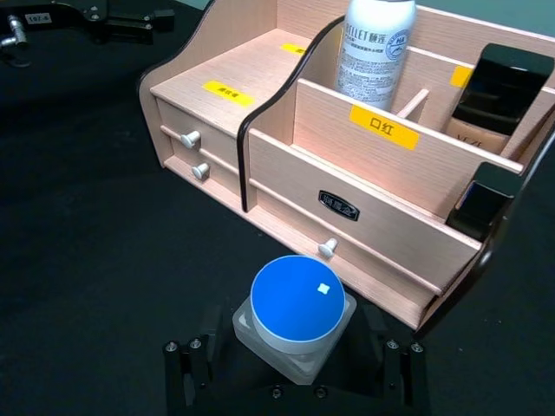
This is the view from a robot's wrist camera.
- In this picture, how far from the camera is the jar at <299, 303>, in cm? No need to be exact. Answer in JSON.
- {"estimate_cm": 19}
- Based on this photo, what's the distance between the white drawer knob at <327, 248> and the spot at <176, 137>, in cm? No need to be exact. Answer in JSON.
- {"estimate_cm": 17}
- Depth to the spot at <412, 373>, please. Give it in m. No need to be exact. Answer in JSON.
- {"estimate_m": 0.12}
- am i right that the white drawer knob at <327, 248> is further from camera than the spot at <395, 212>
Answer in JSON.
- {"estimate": true}
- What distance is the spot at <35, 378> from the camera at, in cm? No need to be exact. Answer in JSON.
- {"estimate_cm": 21}
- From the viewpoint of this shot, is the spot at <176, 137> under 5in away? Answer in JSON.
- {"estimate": false}
